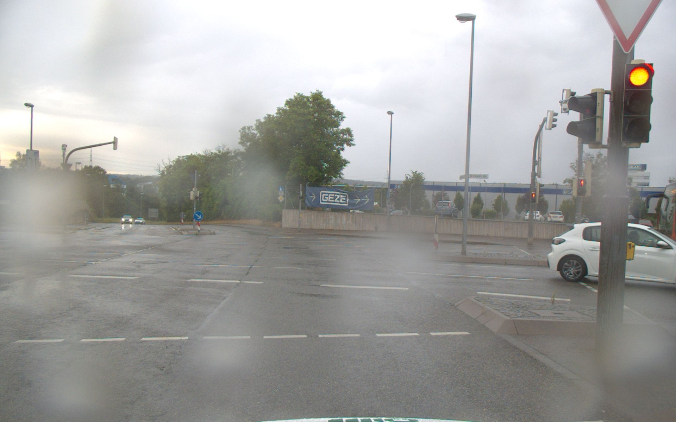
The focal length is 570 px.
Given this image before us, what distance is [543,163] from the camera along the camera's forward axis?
3230 centimetres

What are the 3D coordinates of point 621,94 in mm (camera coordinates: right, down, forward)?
(3089, -1203, 6325)

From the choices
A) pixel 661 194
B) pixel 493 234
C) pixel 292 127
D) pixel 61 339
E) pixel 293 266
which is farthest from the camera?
pixel 292 127

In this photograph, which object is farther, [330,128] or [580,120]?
[330,128]

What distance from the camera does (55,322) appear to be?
775 cm

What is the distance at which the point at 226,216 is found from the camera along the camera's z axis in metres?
76.1

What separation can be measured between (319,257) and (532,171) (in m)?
17.1

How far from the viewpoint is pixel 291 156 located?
50.2 metres

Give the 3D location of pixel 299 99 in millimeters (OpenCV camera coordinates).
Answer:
(-3844, -8981, 49537)

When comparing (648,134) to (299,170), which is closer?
(648,134)

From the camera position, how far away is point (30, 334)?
6.94 meters

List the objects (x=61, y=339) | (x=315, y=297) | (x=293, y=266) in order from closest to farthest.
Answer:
(x=61, y=339) < (x=315, y=297) < (x=293, y=266)

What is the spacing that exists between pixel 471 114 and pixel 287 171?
110 feet

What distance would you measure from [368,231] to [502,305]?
32178mm

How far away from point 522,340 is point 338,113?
146ft

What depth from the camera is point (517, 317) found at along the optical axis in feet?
24.9

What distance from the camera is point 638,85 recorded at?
611cm

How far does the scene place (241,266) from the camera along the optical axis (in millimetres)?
15626

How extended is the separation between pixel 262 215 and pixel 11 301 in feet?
167

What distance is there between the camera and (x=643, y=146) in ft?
20.0

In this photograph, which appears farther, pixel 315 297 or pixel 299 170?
pixel 299 170

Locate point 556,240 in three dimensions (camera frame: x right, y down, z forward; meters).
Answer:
(5.29, 0.78, 14.10)

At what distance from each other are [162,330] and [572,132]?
544 cm
